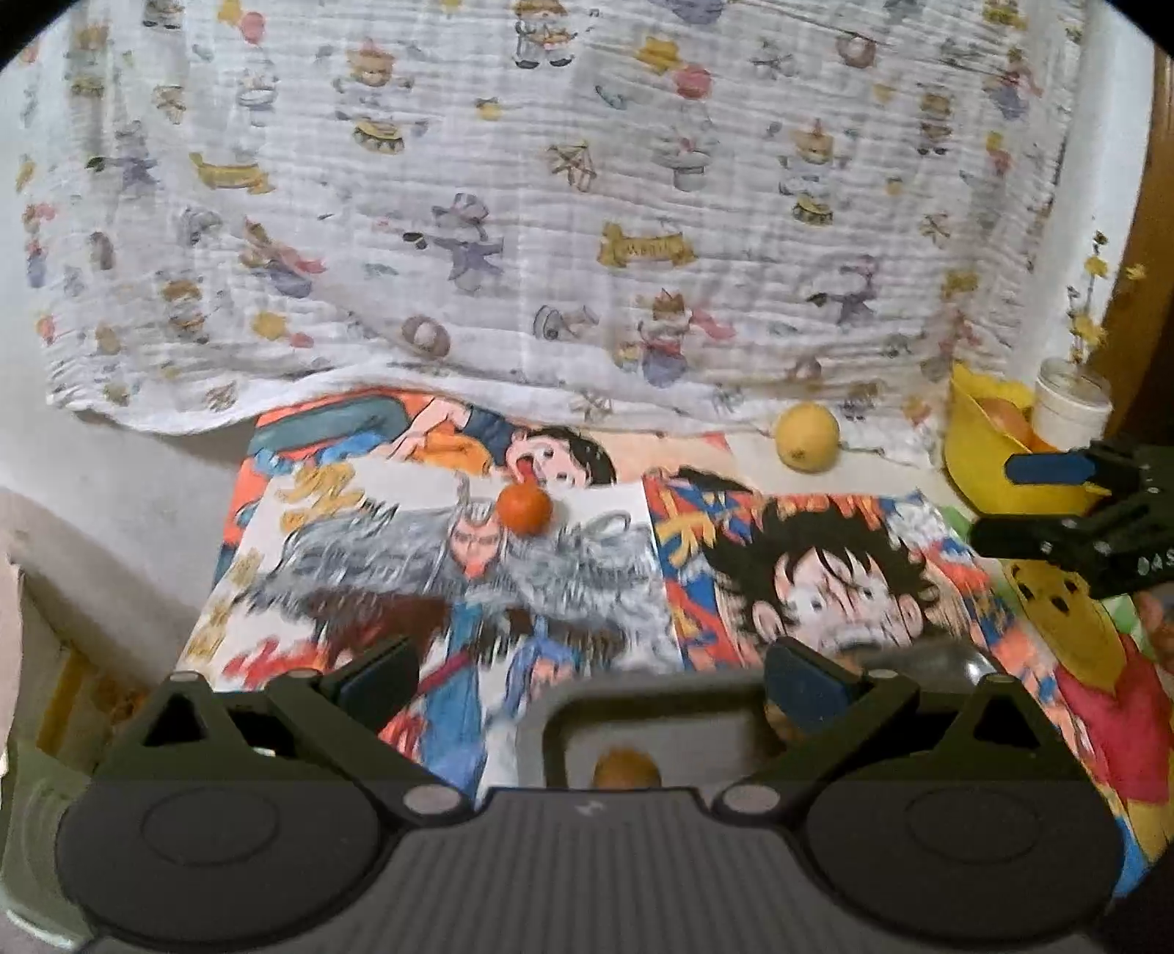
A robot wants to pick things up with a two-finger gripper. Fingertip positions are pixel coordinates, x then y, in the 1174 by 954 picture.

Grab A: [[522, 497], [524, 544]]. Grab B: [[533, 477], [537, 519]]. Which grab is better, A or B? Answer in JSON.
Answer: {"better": "A", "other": "finger_hits_object"}

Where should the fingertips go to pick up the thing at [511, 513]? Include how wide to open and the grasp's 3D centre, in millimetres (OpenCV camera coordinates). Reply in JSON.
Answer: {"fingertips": [[464, 506], [584, 531]], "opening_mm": 77, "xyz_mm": [-43, 6, 335]}

